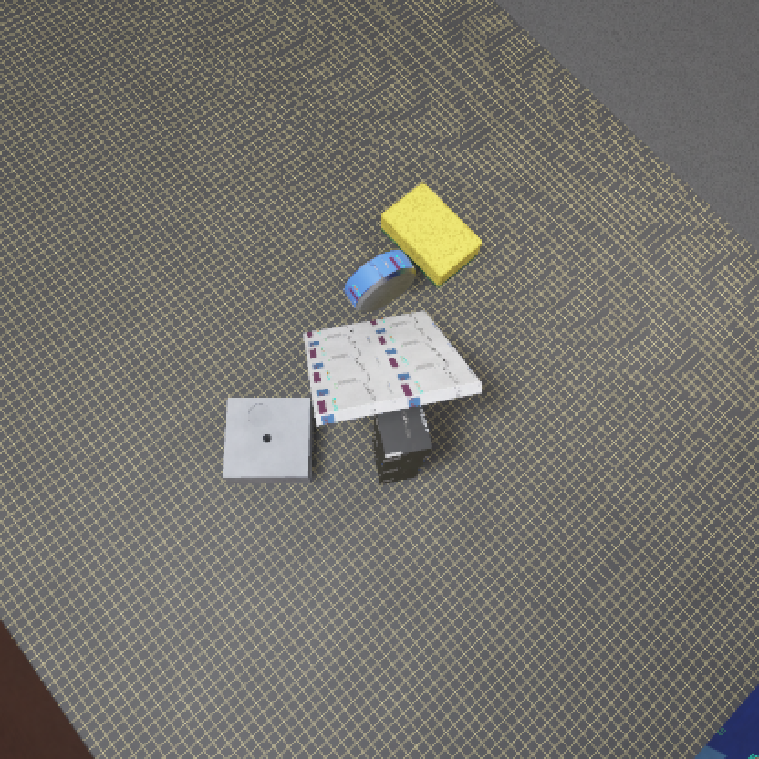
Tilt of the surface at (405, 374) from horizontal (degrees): 54°
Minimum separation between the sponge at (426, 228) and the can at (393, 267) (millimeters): 17 millimetres
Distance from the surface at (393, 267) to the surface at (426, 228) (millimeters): 95 millimetres
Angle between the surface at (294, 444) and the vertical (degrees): 90°
